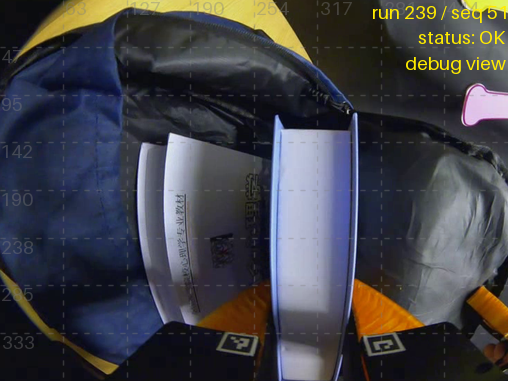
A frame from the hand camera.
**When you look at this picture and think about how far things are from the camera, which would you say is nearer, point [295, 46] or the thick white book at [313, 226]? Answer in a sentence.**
Measured from the camera, the closer of point [295, 46] and the thick white book at [313, 226] is the thick white book at [313, 226].

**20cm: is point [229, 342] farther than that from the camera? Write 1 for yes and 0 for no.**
0

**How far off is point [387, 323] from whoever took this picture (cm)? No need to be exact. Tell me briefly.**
The distance from the camera to point [387, 323] is 7cm.

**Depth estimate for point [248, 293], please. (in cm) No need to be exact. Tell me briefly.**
Looking through the camera, point [248, 293] is about 12cm away.

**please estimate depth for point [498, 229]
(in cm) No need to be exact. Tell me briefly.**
The camera is separated from point [498, 229] by 12cm.

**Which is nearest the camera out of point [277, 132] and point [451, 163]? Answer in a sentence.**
Measured from the camera, the closer of point [277, 132] and point [451, 163] is point [277, 132].

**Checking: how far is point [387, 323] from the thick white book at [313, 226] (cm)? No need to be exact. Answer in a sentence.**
A string stretched from point [387, 323] to the thick white book at [313, 226] would measure 7cm.

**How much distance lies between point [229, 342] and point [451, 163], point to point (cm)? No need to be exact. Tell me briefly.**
Between point [229, 342] and point [451, 163], the distance is 22cm.

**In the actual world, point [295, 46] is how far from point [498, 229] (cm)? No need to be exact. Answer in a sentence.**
The vector from point [295, 46] to point [498, 229] has a length of 47cm.

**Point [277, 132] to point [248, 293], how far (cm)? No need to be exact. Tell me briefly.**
Point [277, 132] and point [248, 293] sit about 11cm from each other.

